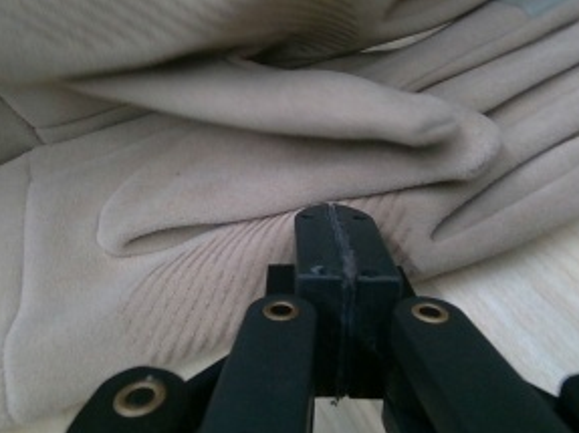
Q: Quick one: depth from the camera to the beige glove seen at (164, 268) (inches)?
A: 4.2 in
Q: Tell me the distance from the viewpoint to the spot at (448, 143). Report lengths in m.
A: 0.099 m
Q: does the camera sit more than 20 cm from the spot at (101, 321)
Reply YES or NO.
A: NO
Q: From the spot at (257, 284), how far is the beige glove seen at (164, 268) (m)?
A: 0.024 m
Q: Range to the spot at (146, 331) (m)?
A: 0.099 m
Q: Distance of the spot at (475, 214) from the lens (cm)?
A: 10.2 cm
